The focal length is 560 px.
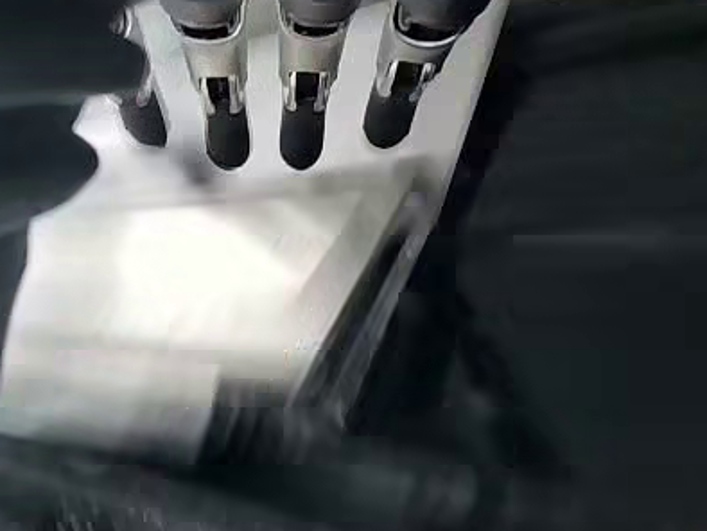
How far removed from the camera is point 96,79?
0.190ft

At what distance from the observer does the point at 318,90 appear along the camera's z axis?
0.156 meters

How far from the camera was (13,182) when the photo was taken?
0.052m

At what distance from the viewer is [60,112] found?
0.058m

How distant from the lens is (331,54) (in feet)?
0.475
